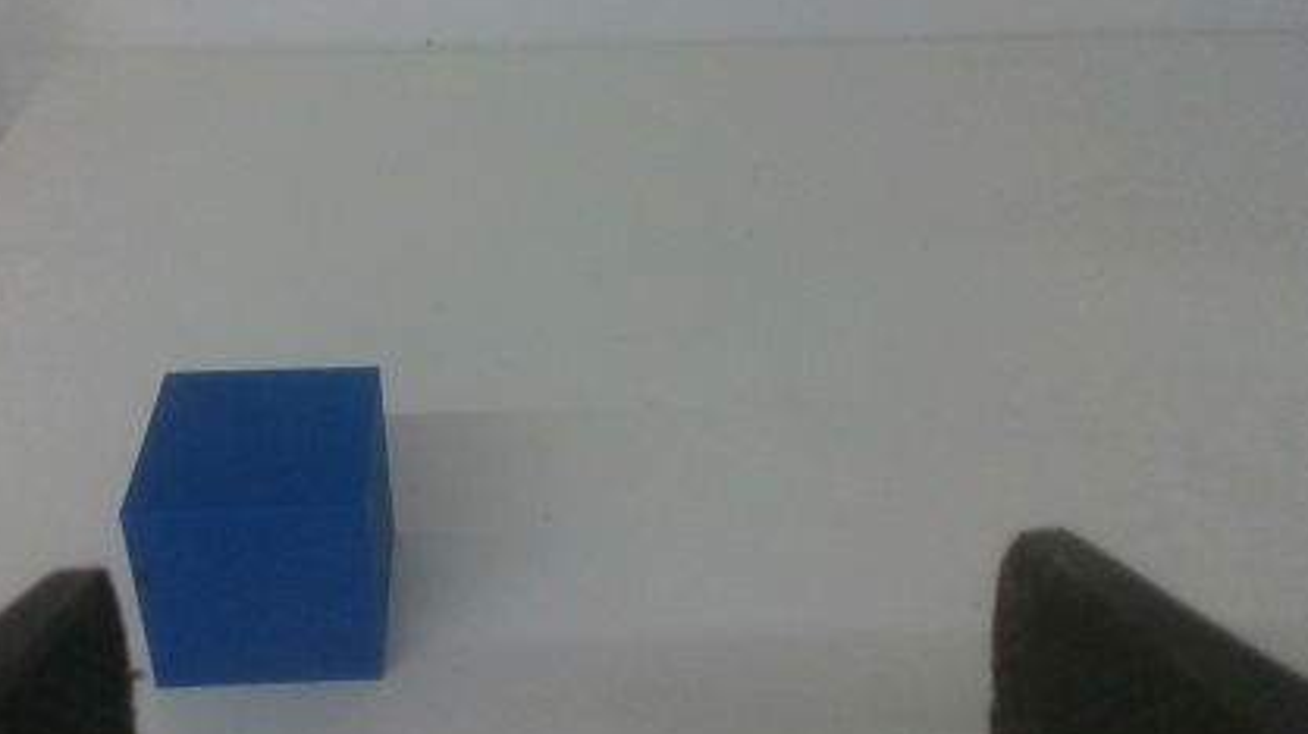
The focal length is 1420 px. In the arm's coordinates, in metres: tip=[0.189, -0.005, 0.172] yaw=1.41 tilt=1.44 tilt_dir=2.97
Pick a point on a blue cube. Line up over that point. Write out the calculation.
Blue cube: pixel (261, 525)
Where the gripper would land: below the image
Gap right in the image ≈ -0.060 m
Gap up in the image ≈ 0.148 m
Image right, in the arm's axes = (cos(yaw), sin(yaw)) = (cos(1.41), sin(1.41)) = (0.160, 0.987)
Image up, in the arm's axes = (-sin(yaw), cos(yaw)) = (-0.987, 0.160)
Move = gap right × image right + gap up × image up = -0.060 × (0.160, 0.987) + 0.148 × (-0.987, 0.160) = (-0.156, -0.036) m
Target = tip + move = (0.189, -0.005) + (-0.156, -0.036) = (0.033, -0.041) m
Length of the move = √((-0.156)² + (-0.036)²) = 0.160 m
Already lined up (within 0.02 m)? 0.160 ≥ 0.02, so no
